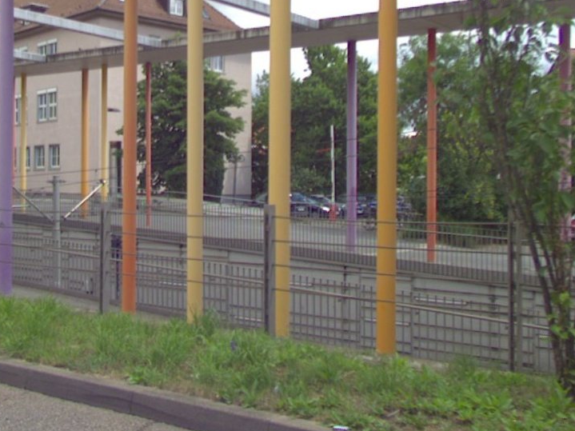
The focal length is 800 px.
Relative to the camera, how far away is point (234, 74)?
5730 cm

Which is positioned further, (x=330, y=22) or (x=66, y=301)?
(x=330, y=22)

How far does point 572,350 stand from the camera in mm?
19483

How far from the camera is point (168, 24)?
51.9 meters

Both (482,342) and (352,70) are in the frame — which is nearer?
(482,342)

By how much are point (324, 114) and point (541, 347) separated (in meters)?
36.6

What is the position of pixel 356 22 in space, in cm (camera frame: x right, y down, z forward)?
(179, -501, 2187)

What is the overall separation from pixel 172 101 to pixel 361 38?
18.4 metres

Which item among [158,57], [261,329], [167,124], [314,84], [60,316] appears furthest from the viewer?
[314,84]

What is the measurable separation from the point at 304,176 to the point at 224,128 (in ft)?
51.5

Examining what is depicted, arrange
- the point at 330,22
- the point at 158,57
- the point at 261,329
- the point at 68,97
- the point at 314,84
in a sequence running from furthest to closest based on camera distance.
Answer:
the point at 314,84, the point at 68,97, the point at 158,57, the point at 261,329, the point at 330,22

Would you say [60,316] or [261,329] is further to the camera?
[261,329]

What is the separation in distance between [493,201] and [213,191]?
2708cm

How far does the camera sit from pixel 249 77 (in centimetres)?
5857

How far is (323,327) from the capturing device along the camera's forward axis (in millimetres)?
22825

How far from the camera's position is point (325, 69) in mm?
58252

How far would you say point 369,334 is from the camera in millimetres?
22035

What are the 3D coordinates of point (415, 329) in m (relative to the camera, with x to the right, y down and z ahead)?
(3.12, 2.78, 21.38)

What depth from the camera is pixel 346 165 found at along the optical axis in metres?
56.9

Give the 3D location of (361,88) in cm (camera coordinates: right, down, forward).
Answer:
(507, -881, 5833)

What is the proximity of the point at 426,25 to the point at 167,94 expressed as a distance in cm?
2038

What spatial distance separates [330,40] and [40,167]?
113 ft

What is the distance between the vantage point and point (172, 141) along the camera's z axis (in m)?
39.3
